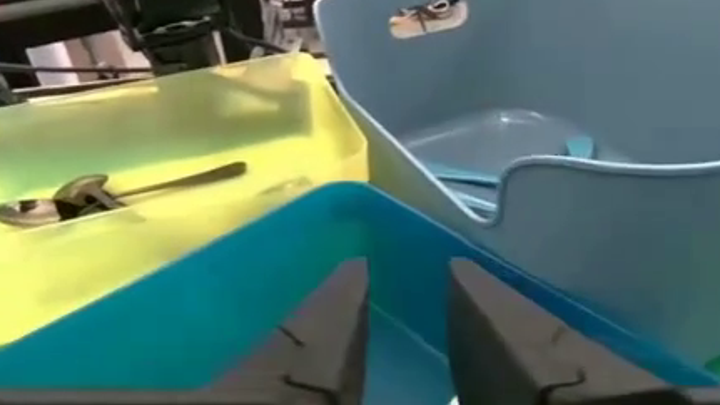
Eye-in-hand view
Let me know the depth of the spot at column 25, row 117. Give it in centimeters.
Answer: Looks like 38.7 centimeters.
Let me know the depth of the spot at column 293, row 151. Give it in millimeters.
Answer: Roughly 419 millimeters from the viewpoint.
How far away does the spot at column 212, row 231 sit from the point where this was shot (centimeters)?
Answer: Somewhere near 27.3 centimeters.
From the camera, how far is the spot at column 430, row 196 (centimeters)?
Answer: Somewhere near 23.6 centimeters.
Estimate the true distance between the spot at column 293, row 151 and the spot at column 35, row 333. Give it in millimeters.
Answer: Around 254 millimeters, point to point.
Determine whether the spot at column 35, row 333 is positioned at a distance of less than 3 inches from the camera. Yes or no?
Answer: no
